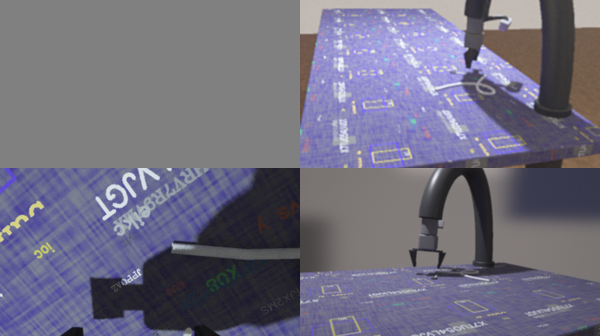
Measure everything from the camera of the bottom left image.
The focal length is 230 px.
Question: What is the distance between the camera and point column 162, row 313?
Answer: 16.4 cm

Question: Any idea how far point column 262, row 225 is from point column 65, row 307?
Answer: 14.3 cm

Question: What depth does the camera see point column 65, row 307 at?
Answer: 16.2 cm

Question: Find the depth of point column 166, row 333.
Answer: 16.9 cm

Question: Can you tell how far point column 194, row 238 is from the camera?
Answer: 15.0 cm

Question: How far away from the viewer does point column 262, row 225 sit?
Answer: 14.9 cm

